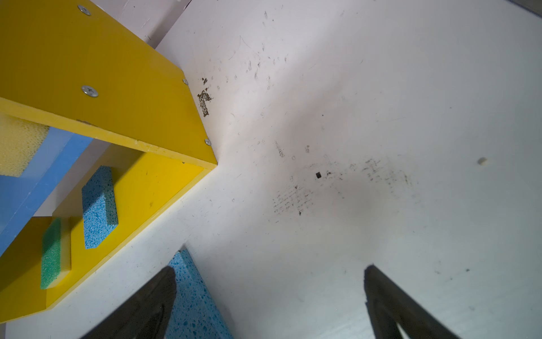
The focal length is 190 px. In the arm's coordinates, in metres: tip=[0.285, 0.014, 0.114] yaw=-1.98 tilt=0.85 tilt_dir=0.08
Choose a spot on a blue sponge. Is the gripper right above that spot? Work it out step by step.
Blue sponge: pixel (100, 219)
Where the gripper would land: (319, 248)
Offset right in the picture ~ -0.368 m
Offset up in the picture ~ 0.028 m
Picture right, in the arm's axes = (cos(yaw), sin(yaw)) = (cos(-1.98), sin(-1.98)) = (-0.398, -0.917)
Picture up, in the arm's axes = (-sin(yaw), cos(yaw)) = (0.917, -0.398)
Move = offset right * picture right + offset up * picture up = -0.368 * (-0.398, -0.917) + 0.028 * (0.917, -0.398) = (0.172, 0.326) m
New position = tip + move = (0.285, 0.014) + (0.172, 0.326) = (0.457, 0.340) m
Distance to move = sqrt(0.172**2 + 0.326**2) = 0.369 m
Lined up (within 0.02 m)? 0.369 >= 0.02, so no
